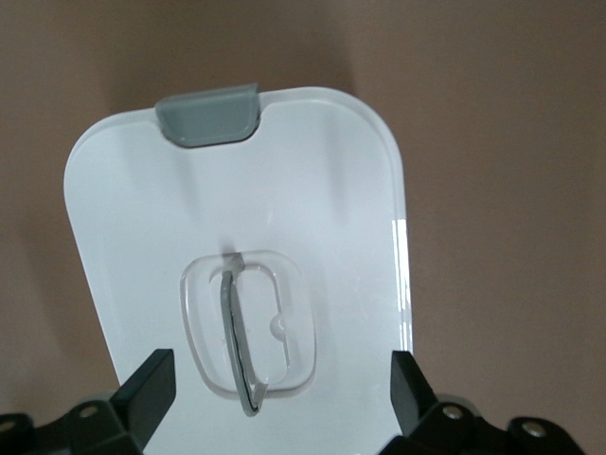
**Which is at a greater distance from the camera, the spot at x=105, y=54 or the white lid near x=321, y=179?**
The spot at x=105, y=54.

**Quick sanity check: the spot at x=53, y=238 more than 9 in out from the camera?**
Yep.

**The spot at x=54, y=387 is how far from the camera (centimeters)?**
About 48.3 cm.

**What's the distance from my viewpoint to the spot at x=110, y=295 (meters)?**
About 0.286 m.

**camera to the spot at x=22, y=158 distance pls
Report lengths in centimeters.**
About 40.3 cm.

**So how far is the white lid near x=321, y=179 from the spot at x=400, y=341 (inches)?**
About 5.4 in.

